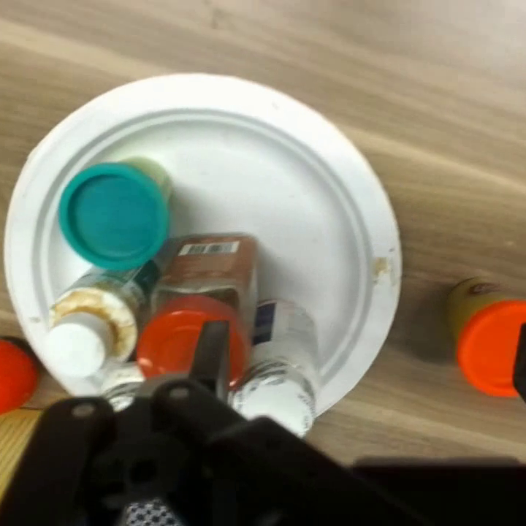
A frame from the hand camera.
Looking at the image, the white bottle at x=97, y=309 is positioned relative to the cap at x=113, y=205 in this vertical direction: down.
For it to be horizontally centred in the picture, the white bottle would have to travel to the right.
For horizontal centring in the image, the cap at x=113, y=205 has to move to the right.
